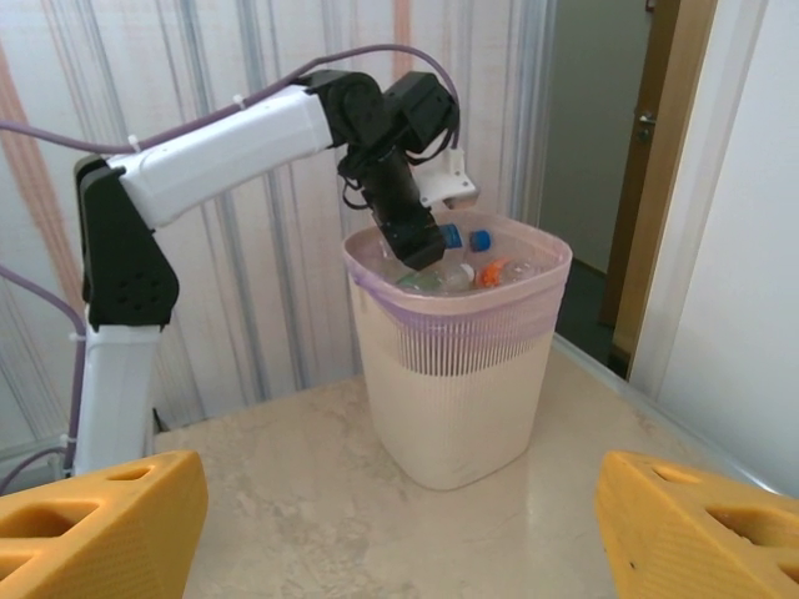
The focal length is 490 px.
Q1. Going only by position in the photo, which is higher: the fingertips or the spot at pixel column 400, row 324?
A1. the spot at pixel column 400, row 324

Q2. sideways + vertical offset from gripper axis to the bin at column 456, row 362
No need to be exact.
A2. right by 6 cm and down by 23 cm

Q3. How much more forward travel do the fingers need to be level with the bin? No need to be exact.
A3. 38 cm

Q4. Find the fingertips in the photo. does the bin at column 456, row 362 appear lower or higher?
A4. higher

